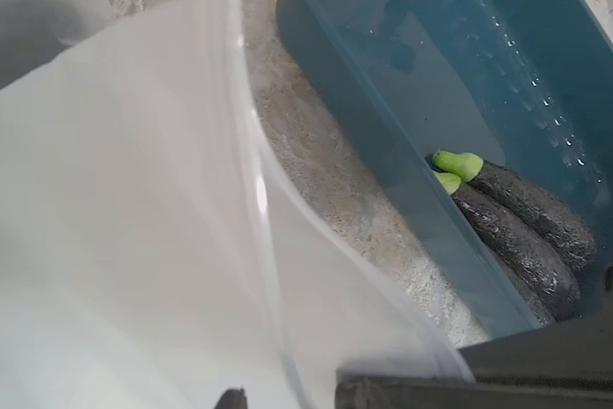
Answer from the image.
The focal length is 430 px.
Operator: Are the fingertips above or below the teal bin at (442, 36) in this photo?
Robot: below
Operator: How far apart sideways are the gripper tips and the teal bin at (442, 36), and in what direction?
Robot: right by 12.3 centimeters
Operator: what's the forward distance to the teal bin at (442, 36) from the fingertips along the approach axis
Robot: 32.1 centimeters
